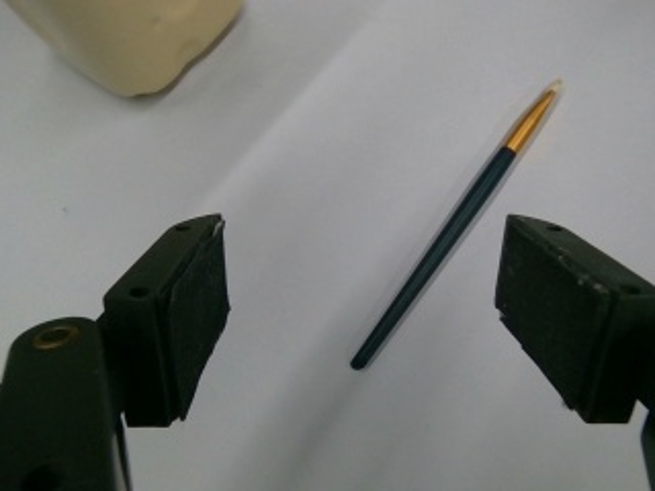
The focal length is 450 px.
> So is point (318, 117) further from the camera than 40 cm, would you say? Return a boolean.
false
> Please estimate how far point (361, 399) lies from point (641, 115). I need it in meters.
Just about 0.172 m.
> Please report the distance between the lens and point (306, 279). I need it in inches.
Somewhere near 7.0 in.
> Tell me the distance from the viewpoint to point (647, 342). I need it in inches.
It's roughly 2.6 in from the lens.
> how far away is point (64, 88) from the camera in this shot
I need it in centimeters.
Estimated at 21.2 cm.
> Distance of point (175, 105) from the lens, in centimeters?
Its depth is about 20.5 cm.
